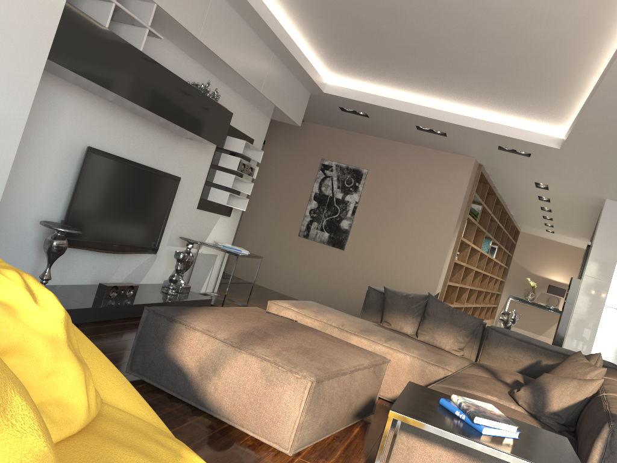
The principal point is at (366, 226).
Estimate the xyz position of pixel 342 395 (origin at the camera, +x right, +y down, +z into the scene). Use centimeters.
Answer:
(-12, 84, 265)

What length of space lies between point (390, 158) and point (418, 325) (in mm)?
3502

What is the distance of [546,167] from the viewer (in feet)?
20.5

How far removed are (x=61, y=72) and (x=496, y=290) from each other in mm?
10575

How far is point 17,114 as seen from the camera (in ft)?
8.75

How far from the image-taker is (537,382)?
2.90 m

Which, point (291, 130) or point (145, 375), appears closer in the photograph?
point (145, 375)

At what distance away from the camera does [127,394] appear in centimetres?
152

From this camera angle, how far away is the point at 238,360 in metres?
2.49

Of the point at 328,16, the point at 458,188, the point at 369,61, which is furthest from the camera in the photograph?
the point at 458,188

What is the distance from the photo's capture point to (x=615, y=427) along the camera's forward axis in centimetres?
196

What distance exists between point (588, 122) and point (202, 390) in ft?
11.6

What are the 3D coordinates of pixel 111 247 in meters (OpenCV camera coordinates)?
(-1.91, 0.16, 3.97)

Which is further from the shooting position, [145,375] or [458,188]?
[458,188]

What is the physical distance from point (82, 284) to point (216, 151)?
1827 mm

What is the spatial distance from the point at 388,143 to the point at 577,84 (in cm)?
347

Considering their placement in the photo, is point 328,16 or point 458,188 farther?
point 458,188

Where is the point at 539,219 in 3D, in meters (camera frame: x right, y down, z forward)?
(3.41, -0.14, 10.46)

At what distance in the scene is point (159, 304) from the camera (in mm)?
4178

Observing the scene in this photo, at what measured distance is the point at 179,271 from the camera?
4.64 meters

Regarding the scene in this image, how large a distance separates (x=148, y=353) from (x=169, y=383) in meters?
0.20

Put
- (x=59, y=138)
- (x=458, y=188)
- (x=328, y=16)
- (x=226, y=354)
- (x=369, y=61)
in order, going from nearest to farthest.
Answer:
1. (x=226, y=354)
2. (x=59, y=138)
3. (x=328, y=16)
4. (x=369, y=61)
5. (x=458, y=188)

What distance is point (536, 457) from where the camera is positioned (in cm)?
157
